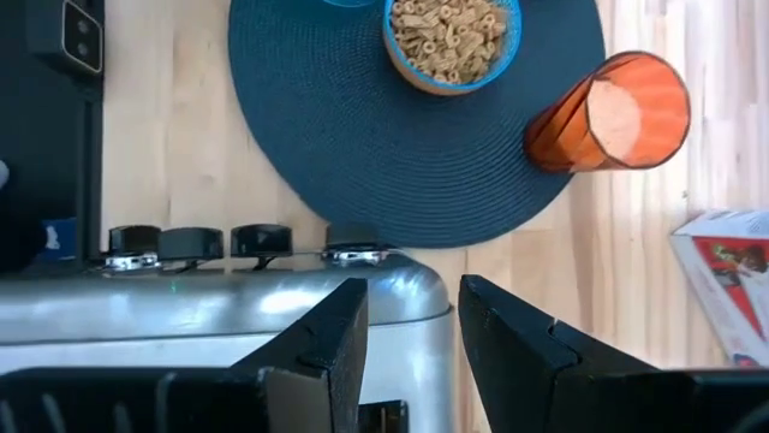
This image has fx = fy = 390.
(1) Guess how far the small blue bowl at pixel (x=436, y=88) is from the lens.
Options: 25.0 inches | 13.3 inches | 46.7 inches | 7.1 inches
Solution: 13.3 inches
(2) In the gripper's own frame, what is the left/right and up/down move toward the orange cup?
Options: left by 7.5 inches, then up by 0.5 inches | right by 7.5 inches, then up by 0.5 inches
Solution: right by 7.5 inches, then up by 0.5 inches
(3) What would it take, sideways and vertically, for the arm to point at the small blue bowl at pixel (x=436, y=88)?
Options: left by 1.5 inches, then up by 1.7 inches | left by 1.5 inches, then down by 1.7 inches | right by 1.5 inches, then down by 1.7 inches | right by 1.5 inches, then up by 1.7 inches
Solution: right by 1.5 inches, then up by 1.7 inches
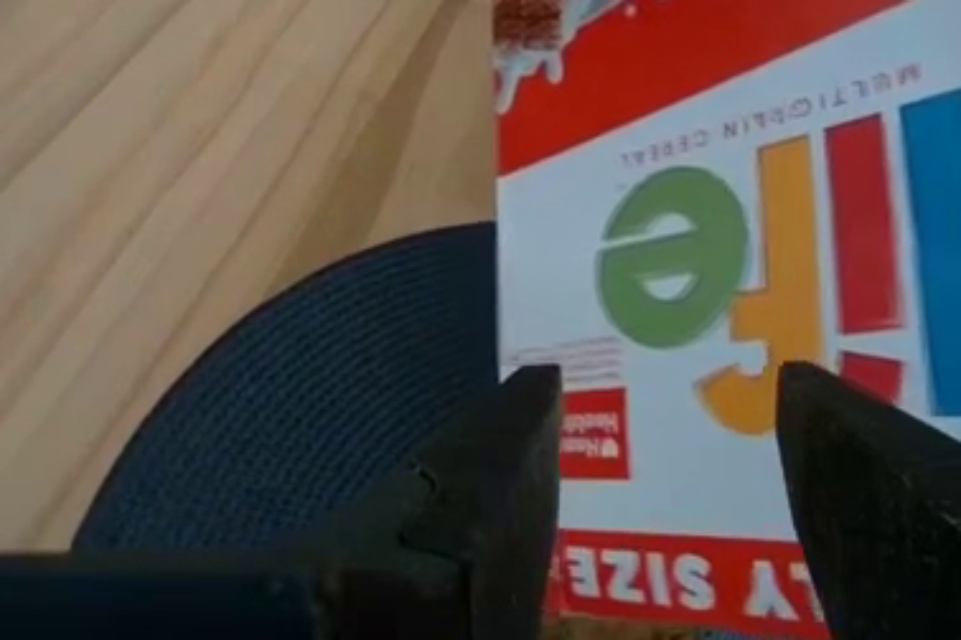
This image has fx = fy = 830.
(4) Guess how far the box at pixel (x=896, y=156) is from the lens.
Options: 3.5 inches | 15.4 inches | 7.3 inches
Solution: 7.3 inches
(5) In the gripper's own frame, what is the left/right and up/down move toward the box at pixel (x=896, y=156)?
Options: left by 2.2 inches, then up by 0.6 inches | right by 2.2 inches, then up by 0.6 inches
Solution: right by 2.2 inches, then up by 0.6 inches
